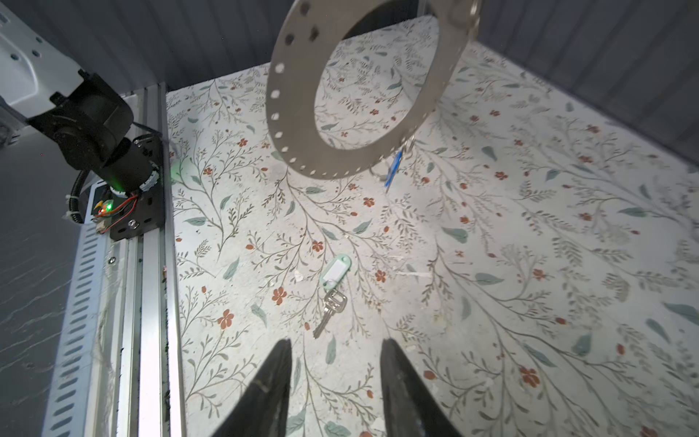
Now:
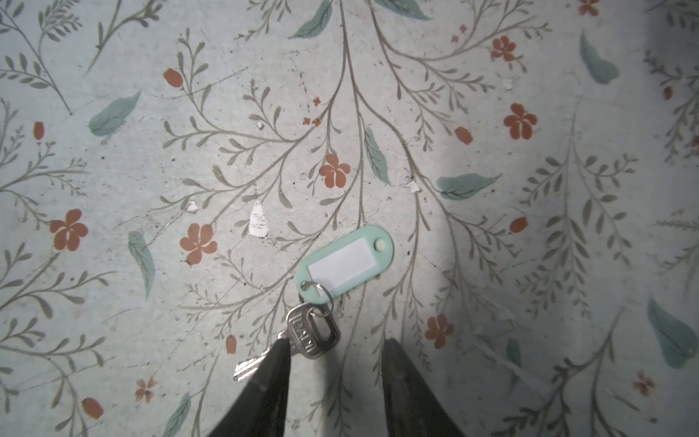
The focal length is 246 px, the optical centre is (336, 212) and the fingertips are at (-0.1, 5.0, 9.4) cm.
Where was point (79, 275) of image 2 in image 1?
[235, 334]
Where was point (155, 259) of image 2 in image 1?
[264, 310]
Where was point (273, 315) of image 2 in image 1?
[318, 305]
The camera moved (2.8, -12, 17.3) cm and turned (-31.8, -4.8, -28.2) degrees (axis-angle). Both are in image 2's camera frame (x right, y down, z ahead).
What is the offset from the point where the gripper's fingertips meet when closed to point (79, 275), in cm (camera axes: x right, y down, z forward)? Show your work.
In image 1: (235, 334)
Lens distortion: small
With the camera's turn undone = (235, 334) rotated by (31.8, 4.8, 28.2) degrees = (253, 141)
Shift in x = 253 − 79 = 174 px
Pixels from centre = 253 − 336 = -83 px
Depth = (focal length × move right − pixels from centre × move ahead) ÷ shift = (246 × 2.8 − (-83) × 17.3) ÷ 174 = (688.8 − (-1435.9)) ÷ 174 = 2124.7 ÷ 174 = 12.2 cm
Right of the camera ≈ -12.8 cm
Down from the camera ≈ 2.9 cm
From the fingertips = (right, down, depth) − fingertips = (-12.8, 2.9, 12.2) − (-0.1, 5.0, 9.4) = (-12.7, -2.1, 2.8) cm
If I closed now, would that point be between the fingertips? no
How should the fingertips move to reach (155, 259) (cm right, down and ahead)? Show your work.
In image 1: (264, 310)
Lens distortion: small
With the camera's turn undone = (264, 310) rotated by (31.8, 4.8, 28.2) degrees = (284, 134)
Shift in x = 284 − 155 = 129 px
Pixels from centre = 284 − 336 = -52 px
Depth = (focal length × move right − pixels from centre × move ahead) ÷ shift = (246 × 2.8 − (-52) × 17.3) ÷ 129 = (688.8 − (-899.6)) ÷ 129 = 1588.4 ÷ 129 = 12.3 cm
Right of the camera ≈ -9.1 cm
Down from the camera ≈ 2.2 cm
From the fingertips = (right, down, depth) − fingertips = (-9.1, 2.2, 12.3) − (-0.1, 5.0, 9.4) = (-9.0, -2.8, 2.9) cm
If I closed now, would that point be between the fingertips? no
